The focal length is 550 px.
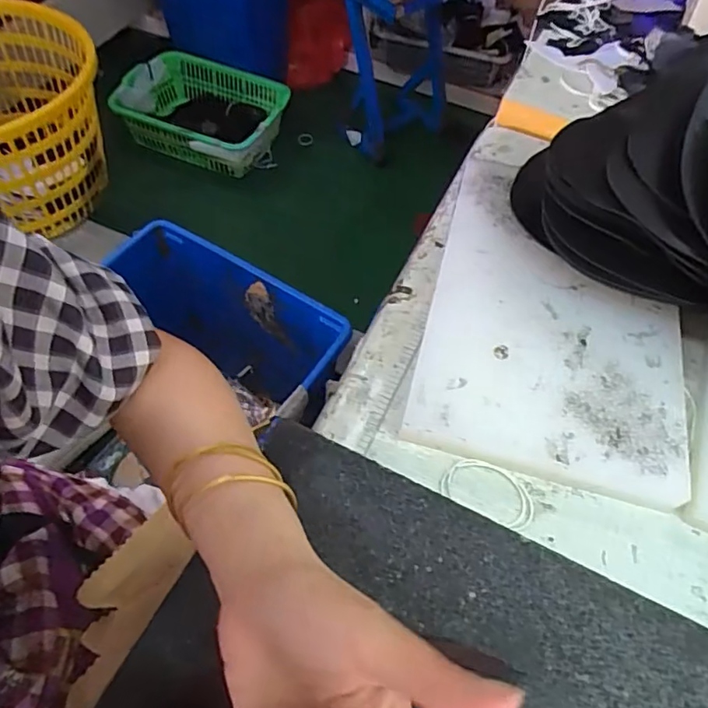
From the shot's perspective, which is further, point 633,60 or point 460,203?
point 633,60

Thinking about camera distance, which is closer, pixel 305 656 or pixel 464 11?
pixel 305 656

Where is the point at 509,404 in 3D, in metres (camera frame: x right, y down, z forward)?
(0.112, 0.036, 0.392)

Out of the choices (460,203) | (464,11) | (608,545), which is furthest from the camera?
(464,11)

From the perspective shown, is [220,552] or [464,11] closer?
[220,552]

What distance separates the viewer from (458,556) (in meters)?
0.340

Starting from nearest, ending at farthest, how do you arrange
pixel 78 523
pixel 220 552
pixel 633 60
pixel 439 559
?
pixel 220 552 < pixel 439 559 < pixel 78 523 < pixel 633 60

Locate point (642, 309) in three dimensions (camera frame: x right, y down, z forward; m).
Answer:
(0.235, -0.037, 0.445)

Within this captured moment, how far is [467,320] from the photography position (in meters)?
0.433

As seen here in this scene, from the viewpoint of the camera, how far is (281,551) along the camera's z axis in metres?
0.232

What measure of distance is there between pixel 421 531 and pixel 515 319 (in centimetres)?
18.4

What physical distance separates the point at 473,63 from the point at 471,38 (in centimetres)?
6.5

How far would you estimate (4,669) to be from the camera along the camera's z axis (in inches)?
13.25

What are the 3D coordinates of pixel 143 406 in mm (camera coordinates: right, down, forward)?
(-119, 30, 309)

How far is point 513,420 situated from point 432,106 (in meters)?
1.638

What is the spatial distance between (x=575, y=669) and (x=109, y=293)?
34.1 cm

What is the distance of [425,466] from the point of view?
0.396 meters

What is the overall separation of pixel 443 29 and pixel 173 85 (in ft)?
2.533

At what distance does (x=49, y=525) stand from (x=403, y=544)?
0.885 feet

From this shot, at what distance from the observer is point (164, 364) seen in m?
0.325

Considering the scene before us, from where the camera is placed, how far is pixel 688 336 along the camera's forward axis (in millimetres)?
469

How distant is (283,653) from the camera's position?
209mm

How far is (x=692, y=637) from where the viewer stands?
1.060 feet
